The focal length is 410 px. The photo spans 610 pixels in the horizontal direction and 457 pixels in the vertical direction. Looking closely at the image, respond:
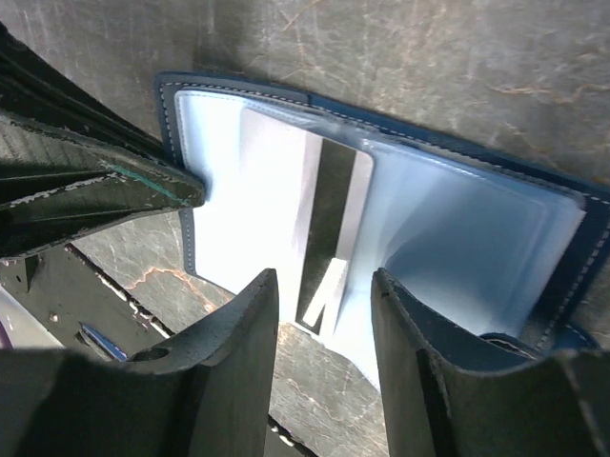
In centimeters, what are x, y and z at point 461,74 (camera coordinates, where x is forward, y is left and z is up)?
(11.4, -4.5, 4.4)

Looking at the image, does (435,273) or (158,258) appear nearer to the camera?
(435,273)

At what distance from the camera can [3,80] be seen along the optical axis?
0.125 m

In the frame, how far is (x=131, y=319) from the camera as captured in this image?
279 mm

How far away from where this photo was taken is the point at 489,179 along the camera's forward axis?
117 millimetres

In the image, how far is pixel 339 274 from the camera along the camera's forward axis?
0.529 feet

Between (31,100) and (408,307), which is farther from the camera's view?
(31,100)

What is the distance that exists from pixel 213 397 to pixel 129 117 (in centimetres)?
17.3

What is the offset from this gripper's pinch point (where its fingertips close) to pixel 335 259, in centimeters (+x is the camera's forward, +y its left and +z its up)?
(1.0, -0.4, 0.5)

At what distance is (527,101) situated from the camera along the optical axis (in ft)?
0.353

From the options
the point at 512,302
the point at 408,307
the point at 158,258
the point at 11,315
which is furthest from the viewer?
the point at 11,315

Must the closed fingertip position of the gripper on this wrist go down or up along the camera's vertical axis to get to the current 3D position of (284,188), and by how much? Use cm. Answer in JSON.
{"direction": "up", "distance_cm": 3.3}

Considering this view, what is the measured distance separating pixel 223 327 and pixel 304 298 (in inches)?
3.39

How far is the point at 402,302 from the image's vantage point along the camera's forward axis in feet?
0.347

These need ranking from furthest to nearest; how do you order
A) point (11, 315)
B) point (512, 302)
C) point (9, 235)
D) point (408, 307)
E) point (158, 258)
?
point (11, 315)
point (158, 258)
point (9, 235)
point (512, 302)
point (408, 307)

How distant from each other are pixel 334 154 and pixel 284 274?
0.061 metres

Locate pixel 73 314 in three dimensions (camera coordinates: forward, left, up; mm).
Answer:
(317, 172, -65)

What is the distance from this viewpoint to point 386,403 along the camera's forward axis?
10.7cm

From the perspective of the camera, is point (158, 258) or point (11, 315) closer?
point (158, 258)

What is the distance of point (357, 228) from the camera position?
0.148 m

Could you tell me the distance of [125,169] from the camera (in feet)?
0.513

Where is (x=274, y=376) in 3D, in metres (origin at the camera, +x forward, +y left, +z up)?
(0.218, 0.015, -0.078)

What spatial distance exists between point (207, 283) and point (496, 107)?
0.529 feet

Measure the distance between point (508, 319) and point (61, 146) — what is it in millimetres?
158

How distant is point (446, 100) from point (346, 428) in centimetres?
16.3

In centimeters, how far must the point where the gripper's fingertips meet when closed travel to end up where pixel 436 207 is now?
4.7

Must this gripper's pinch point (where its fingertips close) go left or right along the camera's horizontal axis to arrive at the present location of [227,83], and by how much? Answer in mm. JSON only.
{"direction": "left", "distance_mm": 36}
